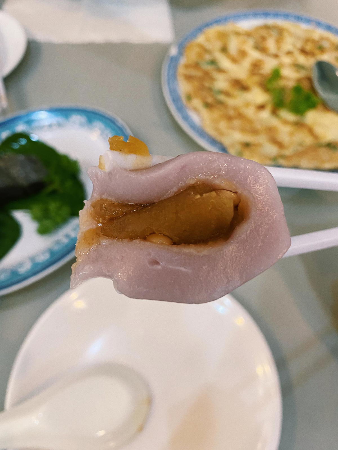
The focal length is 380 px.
the dumpling held by chopsticks at pixel <179, 224> depth from viewpoint: 3.9in
the point at <91, 271> depth (from camera): 4.0in
the dumpling held by chopsticks at pixel <179, 224> / the point at <108, 193> distance: 0.9in
the brown filling at pixel <171, 217> depth from viewpoint: 3.9in
range to the point at <240, 187>: 4.0in
